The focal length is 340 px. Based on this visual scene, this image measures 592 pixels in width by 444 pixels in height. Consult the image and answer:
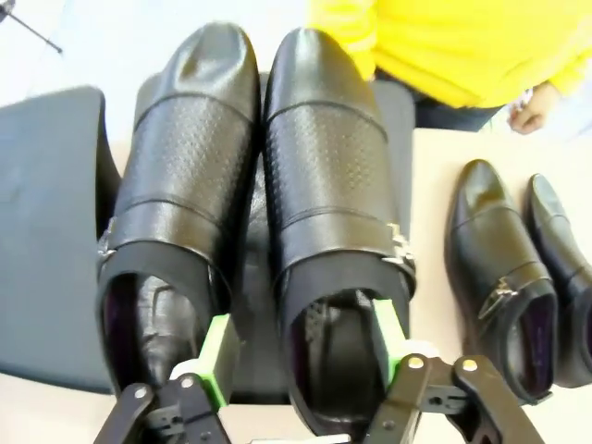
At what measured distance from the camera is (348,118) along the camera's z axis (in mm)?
182

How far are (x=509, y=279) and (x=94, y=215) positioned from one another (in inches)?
13.97

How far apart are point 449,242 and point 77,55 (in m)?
1.665

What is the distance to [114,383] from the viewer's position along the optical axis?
0.498ft

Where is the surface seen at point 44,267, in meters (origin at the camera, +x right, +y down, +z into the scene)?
(-0.207, 0.032, 0.215)

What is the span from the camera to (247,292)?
239 millimetres

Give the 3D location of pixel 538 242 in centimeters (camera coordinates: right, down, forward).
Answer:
(28.4, 1.8, 33.2)

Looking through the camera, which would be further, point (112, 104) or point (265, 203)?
point (112, 104)

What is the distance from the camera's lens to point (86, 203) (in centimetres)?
21.8

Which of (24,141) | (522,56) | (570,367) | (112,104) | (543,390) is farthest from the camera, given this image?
(112,104)

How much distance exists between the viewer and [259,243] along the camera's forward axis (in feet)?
0.789

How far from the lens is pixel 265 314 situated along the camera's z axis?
24.0 cm

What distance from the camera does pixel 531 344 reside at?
0.256 meters

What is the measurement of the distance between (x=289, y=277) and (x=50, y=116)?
23.7 centimetres

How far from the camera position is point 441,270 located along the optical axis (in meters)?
0.340

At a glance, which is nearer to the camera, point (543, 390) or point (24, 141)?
point (24, 141)

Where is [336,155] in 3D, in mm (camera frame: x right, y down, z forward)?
(18, -37, 172)

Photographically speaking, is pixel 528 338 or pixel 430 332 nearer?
pixel 528 338

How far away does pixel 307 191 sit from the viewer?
166 mm

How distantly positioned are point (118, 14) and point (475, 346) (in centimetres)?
183.2

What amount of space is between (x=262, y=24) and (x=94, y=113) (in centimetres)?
133.1

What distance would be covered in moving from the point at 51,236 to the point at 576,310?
506mm

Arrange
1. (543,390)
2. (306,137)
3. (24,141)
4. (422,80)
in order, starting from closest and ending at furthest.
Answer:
(306,137) < (24,141) < (543,390) < (422,80)
